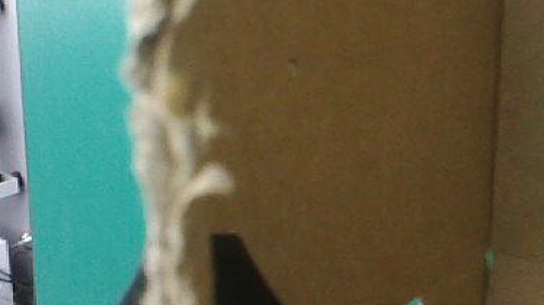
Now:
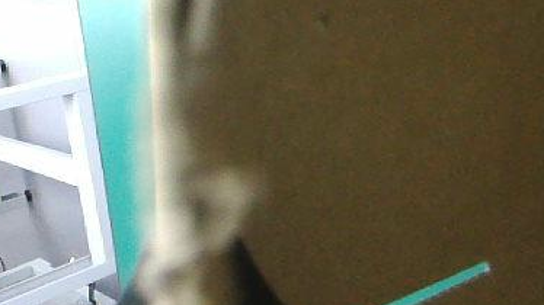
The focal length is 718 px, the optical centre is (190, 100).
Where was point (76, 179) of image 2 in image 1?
out of view
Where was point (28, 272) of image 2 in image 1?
out of view
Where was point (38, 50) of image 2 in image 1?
out of view
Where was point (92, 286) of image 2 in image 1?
out of view
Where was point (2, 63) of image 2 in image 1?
out of view
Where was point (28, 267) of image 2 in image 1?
out of view
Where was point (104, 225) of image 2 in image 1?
out of view
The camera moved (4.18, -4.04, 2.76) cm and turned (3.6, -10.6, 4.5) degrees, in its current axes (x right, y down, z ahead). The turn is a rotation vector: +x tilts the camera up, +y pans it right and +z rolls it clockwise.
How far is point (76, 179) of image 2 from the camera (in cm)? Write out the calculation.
Same point in image 1: out of view, so can't triangulate
Depth by eye ≈ 215.9 cm
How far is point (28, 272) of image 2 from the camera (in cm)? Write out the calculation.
Same point in image 1: out of view, so can't triangulate
Depth by eye ≈ 260.1 cm
